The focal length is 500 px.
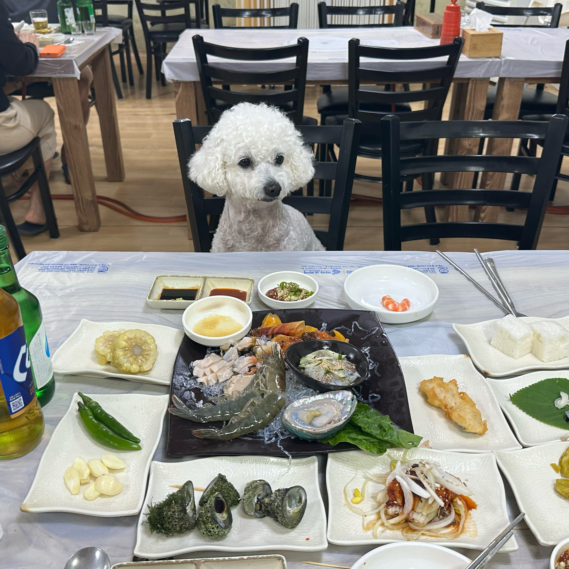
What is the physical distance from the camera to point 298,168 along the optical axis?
172 cm

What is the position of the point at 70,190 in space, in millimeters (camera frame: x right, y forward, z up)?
(-1521, 3590, 668)

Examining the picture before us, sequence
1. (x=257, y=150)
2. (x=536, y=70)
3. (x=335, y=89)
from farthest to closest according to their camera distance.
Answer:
(x=335, y=89) → (x=536, y=70) → (x=257, y=150)

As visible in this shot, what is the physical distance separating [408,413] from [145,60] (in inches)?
272

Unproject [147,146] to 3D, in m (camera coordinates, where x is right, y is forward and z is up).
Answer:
(-1.17, 4.31, 1.18)

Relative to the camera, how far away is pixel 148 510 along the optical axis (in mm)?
719

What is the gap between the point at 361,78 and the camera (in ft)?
7.94

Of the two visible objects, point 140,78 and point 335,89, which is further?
point 140,78

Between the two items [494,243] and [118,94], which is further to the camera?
[118,94]

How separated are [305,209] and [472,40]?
1.61m

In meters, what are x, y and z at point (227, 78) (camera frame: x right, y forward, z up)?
(-0.27, 2.35, 0.96)

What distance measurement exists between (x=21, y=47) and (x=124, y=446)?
89.4 inches

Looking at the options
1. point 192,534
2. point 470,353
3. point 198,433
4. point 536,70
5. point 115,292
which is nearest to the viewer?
point 192,534

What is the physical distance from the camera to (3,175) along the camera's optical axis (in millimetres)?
2459

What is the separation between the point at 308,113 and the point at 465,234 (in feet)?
11.9

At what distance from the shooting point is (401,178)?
1712mm

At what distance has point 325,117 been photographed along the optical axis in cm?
301

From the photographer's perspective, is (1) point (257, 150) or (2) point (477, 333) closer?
(2) point (477, 333)

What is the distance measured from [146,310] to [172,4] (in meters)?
4.50

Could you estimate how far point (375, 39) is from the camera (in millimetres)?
3066

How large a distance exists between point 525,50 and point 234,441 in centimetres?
283

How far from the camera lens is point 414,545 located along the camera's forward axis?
67cm

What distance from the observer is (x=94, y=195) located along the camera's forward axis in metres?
3.07
